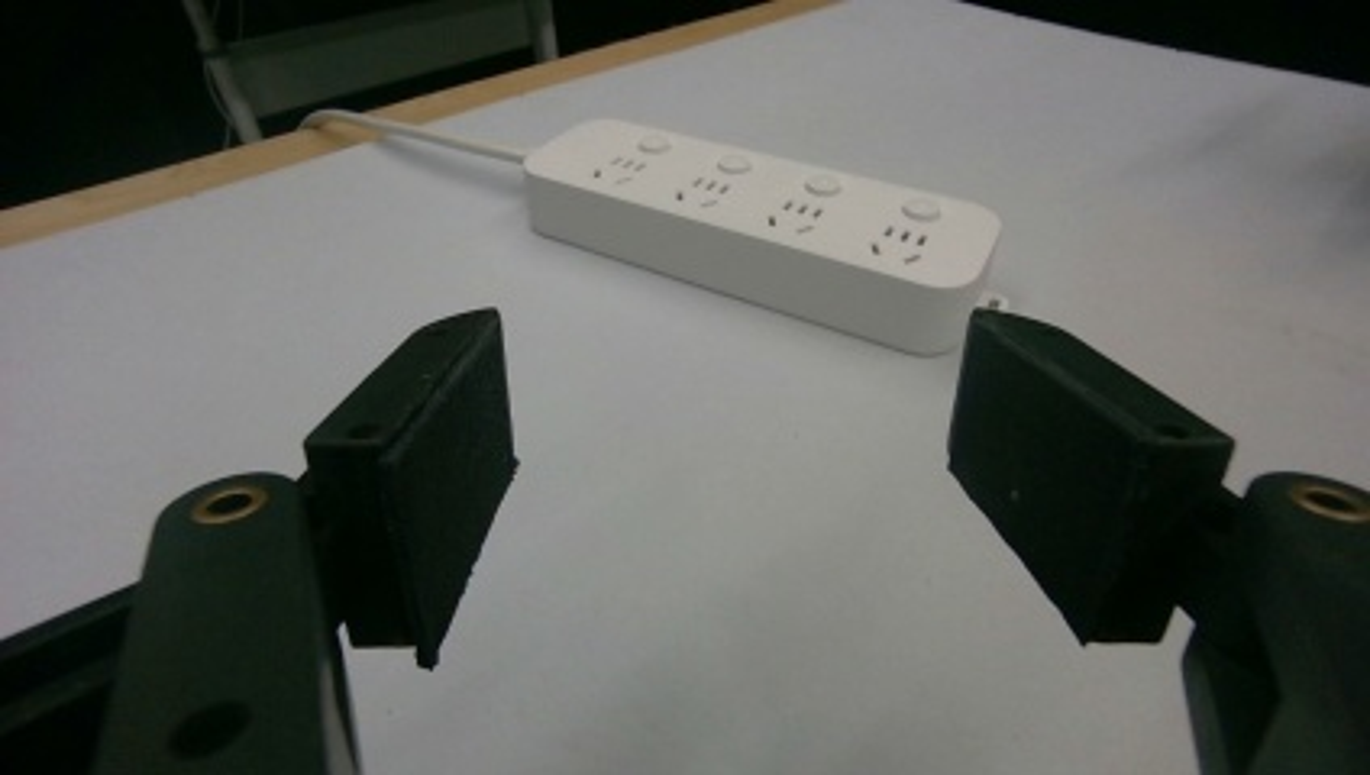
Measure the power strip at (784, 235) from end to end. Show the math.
Real size ≈ 20.2 cm
Edges: (523, 164), (982, 289)
Size in the image = √((982 - 523)² + (289 - 164)²) = 476 px
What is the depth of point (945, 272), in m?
0.253
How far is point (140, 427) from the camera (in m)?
0.244
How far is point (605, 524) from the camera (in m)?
0.210
